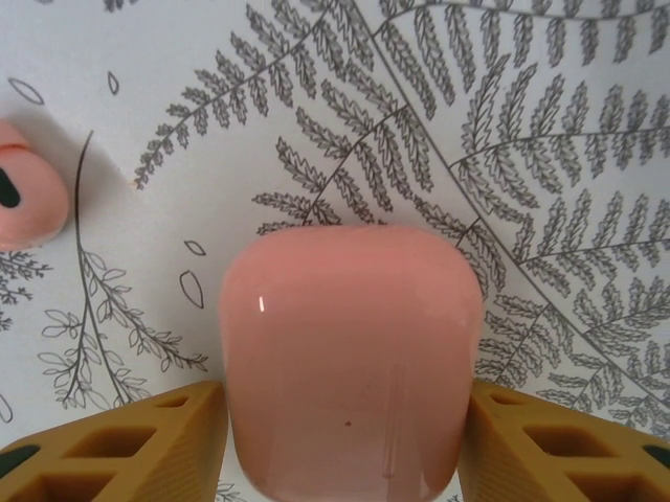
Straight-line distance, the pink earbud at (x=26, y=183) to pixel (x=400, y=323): 2.5in.
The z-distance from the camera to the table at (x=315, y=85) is 2.7in.
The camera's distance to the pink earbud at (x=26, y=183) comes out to 2.5in.
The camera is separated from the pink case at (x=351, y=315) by 2.5in.
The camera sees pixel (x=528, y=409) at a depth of 3.0in.
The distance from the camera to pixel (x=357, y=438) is 2.8in.
